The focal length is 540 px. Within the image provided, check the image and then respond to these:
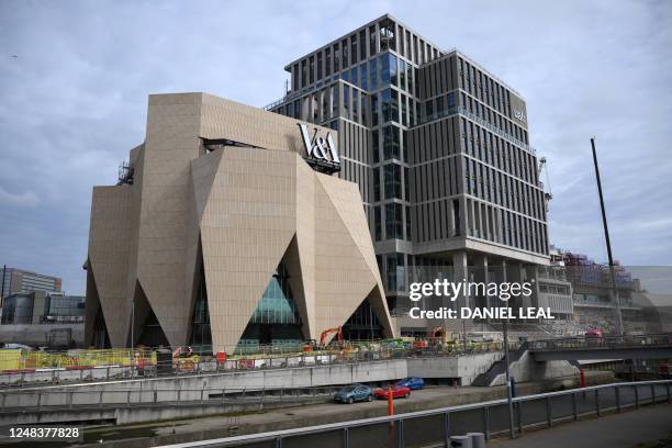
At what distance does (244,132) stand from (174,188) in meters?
11.5

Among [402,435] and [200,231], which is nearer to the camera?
[402,435]

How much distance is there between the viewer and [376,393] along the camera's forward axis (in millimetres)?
37594

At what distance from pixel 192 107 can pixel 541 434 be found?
179 ft

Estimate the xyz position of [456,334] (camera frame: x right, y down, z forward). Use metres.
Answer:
(16.88, 15.49, 75.12)

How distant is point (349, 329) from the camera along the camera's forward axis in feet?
255

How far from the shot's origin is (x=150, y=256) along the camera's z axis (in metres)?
57.7

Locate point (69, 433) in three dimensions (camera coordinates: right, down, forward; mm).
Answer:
(-10403, 8172, 20906)

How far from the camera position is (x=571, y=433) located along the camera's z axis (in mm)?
16297

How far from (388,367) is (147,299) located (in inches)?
1072

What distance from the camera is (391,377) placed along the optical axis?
1847 inches

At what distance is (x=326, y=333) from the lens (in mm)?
57625

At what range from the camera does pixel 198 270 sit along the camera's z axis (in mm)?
55531

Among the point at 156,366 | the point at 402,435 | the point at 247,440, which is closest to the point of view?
the point at 247,440

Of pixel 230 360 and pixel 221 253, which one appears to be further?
pixel 221 253

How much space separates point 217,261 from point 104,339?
2463 cm

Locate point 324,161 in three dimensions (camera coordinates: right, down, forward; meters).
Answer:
(-1.51, -8.12, 70.06)

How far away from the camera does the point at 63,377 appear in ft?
106

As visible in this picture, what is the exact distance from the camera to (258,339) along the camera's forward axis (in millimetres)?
58062

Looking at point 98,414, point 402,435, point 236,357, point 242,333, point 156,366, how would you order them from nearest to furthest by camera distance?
point 402,435, point 98,414, point 156,366, point 236,357, point 242,333

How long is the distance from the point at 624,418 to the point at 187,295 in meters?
44.4

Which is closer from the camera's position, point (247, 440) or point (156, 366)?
point (247, 440)

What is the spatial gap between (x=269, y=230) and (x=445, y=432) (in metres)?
44.2
